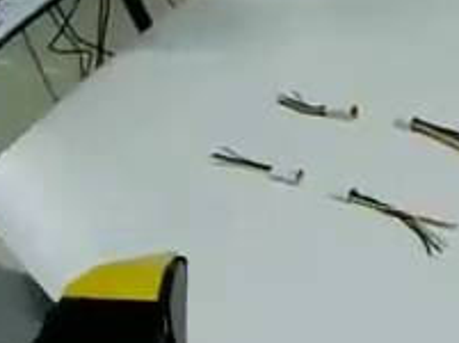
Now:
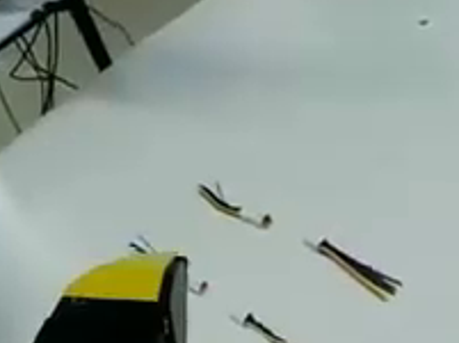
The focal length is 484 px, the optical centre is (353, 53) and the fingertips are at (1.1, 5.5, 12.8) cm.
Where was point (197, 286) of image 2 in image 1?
[292, 178]
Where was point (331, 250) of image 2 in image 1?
[423, 124]
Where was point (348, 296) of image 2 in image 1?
[446, 159]
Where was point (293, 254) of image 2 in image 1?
[385, 135]
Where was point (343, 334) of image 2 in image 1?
[450, 191]
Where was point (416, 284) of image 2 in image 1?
out of view
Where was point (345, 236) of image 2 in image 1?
[432, 113]
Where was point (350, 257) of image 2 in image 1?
[442, 127]
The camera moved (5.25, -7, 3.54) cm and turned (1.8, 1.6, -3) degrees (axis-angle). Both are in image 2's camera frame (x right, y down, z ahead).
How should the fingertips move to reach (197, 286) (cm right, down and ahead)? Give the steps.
Match in image 1: (292, 178)
Lens distortion: too large to triangulate
Estimated depth ≈ 31.3 cm
Right of the camera ≈ -11.5 cm
Down from the camera ≈ 17.2 cm
Offset = (right, down, depth) − fingertips = (-11.5, 17.2, 31.3) − (1.1, 5.5, 12.8) = (-12.6, 11.7, 18.5) cm
Between the fingers? no
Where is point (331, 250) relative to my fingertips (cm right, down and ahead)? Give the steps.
Match in image 1: (423, 124)
Lens distortion: too large to triangulate
Estimated depth ≈ 31.9 cm
Right of the camera ≈ -1.6 cm
Down from the camera ≈ 13.8 cm
Offset = (right, down, depth) − fingertips = (-1.6, 13.8, 31.9) − (1.1, 5.5, 12.8) = (-2.7, 8.3, 19.1) cm
Between the fingers? no
